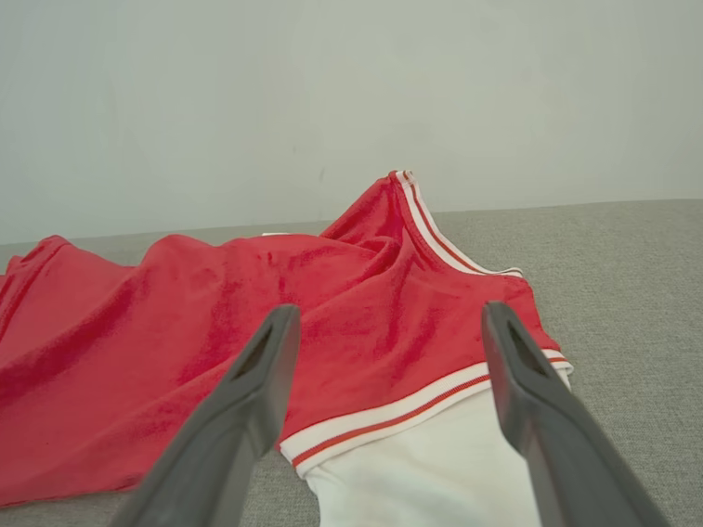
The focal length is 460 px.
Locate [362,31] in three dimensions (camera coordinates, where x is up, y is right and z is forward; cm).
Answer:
(28.9, 1.6, 59.3)

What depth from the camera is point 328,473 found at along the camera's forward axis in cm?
20.6

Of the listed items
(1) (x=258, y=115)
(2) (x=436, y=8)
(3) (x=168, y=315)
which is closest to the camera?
(3) (x=168, y=315)

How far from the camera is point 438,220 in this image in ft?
1.530

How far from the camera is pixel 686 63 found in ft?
1.793

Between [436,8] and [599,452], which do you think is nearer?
[599,452]

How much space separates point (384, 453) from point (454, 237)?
247mm

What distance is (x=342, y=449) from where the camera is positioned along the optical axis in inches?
8.32

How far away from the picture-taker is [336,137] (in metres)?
0.656

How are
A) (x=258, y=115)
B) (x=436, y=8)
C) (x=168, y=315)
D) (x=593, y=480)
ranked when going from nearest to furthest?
(x=593, y=480) → (x=168, y=315) → (x=436, y=8) → (x=258, y=115)

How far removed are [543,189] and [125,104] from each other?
597mm

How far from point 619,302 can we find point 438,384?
15.2cm

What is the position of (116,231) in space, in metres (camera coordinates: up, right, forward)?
(0.049, -0.369, 0.771)

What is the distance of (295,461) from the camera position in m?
0.210

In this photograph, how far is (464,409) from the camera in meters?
0.226

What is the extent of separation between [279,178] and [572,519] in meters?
0.669

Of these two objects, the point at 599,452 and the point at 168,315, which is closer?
the point at 599,452

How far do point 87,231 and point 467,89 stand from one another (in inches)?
24.54

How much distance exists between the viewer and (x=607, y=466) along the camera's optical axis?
62 millimetres

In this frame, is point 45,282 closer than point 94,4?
Yes

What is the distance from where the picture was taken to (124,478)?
0.224 meters

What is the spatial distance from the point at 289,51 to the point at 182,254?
0.376 m

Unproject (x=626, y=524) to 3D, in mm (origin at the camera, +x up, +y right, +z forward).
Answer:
(-35, 37, 54)
